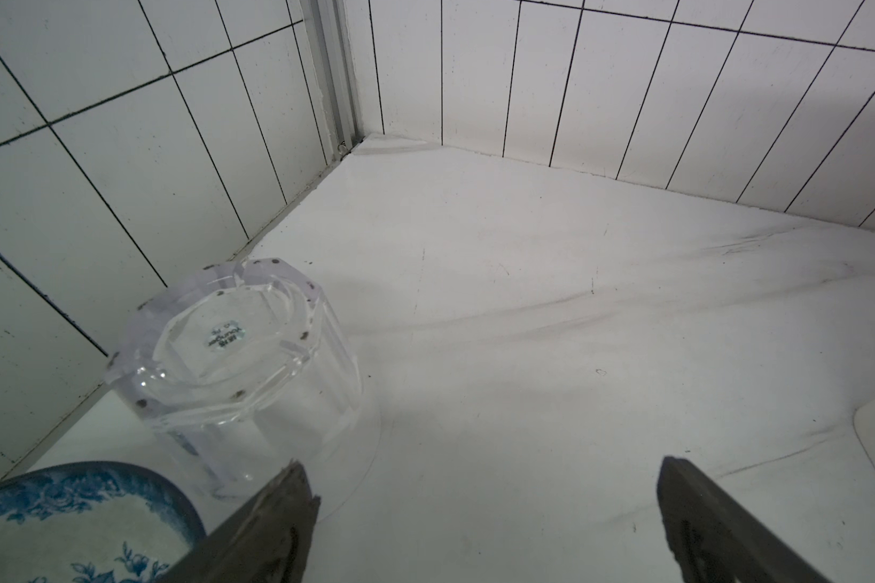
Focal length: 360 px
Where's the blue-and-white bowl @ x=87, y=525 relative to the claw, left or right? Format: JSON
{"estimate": "left"}
